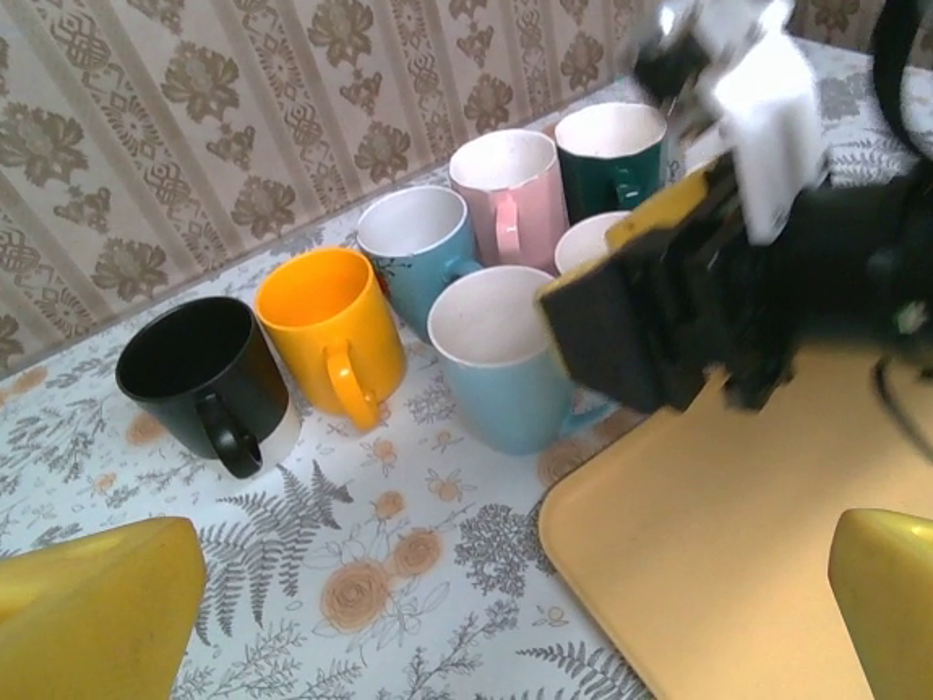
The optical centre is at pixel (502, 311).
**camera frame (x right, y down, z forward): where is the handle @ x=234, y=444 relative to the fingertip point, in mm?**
(-153, 41, 263)

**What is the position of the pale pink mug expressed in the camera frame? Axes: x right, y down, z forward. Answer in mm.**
(3, -110, 499)

